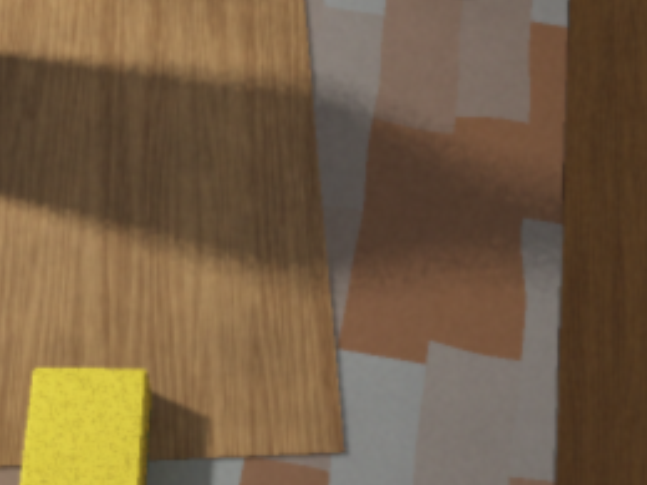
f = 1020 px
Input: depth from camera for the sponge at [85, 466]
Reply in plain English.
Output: About 493 millimeters from the camera.
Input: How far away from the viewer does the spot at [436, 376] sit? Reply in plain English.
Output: Looks like 569 millimeters.
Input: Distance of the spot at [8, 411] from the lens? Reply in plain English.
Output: Roughly 536 millimeters from the viewpoint.
